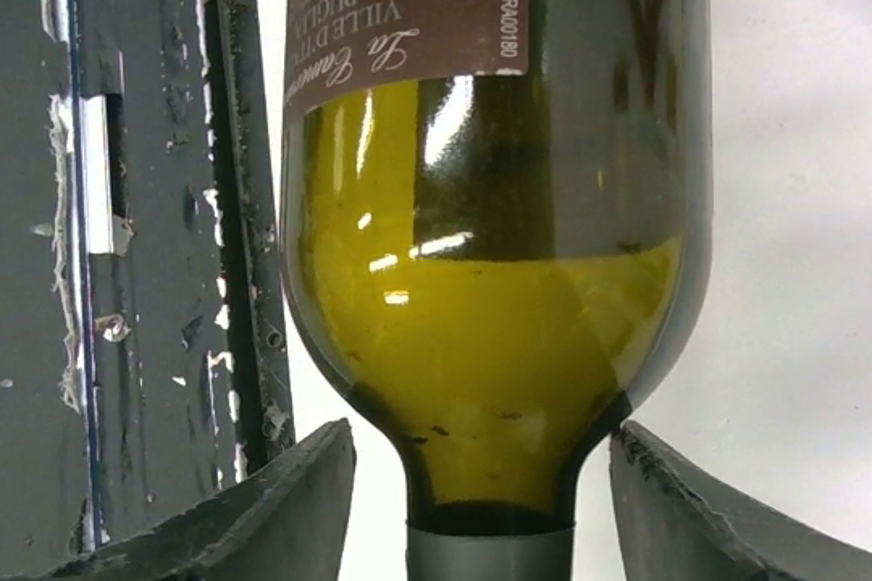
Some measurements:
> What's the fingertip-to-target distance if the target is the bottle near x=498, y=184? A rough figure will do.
3 inches
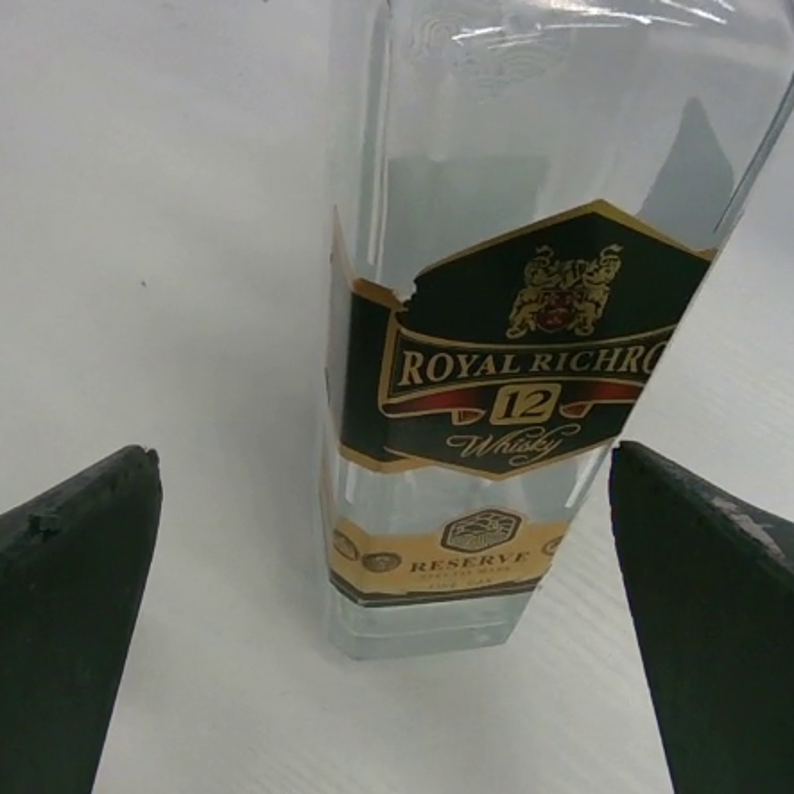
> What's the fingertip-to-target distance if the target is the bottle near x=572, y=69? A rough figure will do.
3 inches
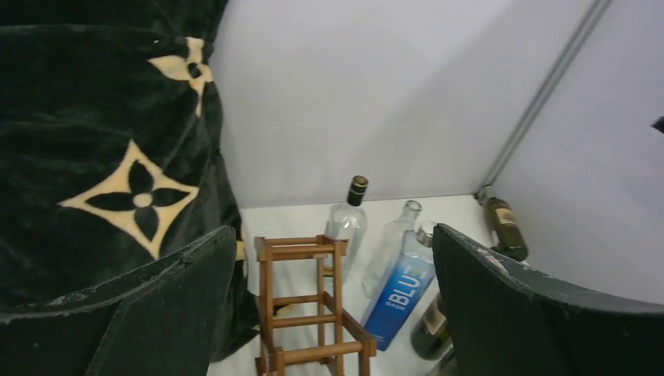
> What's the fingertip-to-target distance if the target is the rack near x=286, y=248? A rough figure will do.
14 inches
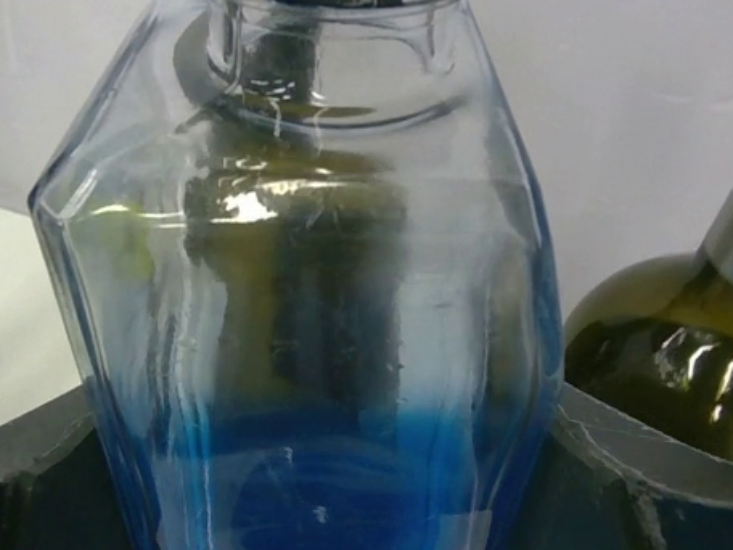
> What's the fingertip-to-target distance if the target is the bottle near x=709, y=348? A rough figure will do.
3 inches
